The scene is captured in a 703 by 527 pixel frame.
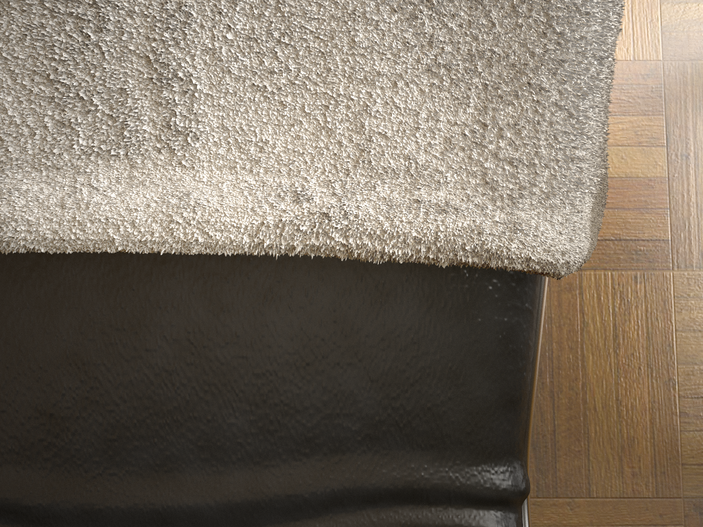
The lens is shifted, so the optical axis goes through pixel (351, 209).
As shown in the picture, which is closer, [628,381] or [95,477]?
[95,477]

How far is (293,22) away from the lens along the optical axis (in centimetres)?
28

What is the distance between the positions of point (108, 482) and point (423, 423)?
20cm

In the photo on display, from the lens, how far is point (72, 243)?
1.02 feet

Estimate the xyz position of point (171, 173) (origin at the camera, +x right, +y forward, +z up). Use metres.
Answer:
(-0.09, 0.30, 0.02)

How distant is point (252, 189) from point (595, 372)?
1.87 ft

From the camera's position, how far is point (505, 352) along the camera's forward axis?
1.19ft

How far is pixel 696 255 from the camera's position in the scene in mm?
727

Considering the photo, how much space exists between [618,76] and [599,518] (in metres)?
0.52

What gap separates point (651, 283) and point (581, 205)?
47 centimetres

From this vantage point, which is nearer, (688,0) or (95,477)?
(95,477)

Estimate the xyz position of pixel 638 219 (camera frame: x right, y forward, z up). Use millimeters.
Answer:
(346, 731, -12)

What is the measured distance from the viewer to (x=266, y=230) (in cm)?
31

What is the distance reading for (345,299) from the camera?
350 millimetres

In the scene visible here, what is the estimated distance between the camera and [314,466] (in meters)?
0.38

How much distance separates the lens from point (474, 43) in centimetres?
29

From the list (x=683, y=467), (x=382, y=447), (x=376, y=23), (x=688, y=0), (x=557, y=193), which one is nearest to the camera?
(x=376, y=23)

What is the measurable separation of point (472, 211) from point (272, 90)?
12cm

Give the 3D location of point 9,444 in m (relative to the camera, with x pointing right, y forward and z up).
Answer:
(-0.21, 0.38, -0.15)

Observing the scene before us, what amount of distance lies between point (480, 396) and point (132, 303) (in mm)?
215

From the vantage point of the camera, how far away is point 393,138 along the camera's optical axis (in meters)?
0.30

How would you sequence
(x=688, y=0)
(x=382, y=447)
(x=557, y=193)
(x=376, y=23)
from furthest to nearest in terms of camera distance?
(x=688, y=0), (x=382, y=447), (x=557, y=193), (x=376, y=23)
